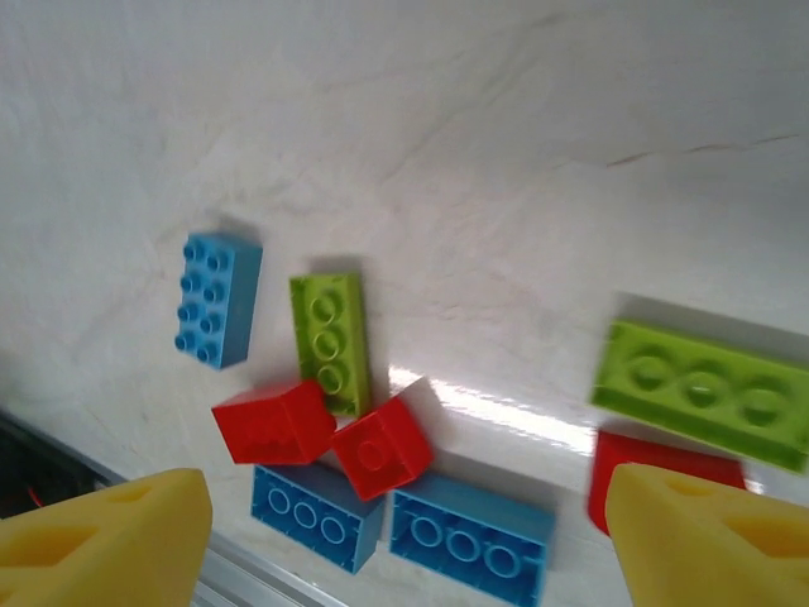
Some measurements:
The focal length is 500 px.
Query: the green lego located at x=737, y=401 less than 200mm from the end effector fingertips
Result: Yes
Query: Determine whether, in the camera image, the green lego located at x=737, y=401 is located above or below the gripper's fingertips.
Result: Above
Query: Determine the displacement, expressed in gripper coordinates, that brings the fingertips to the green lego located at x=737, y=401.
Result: Right 103mm, down 21mm, forward 56mm
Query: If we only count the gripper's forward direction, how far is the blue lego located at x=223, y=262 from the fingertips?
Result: 148mm
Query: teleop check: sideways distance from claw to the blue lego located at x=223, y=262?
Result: Left 84mm
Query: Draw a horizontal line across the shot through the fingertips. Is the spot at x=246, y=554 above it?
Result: No
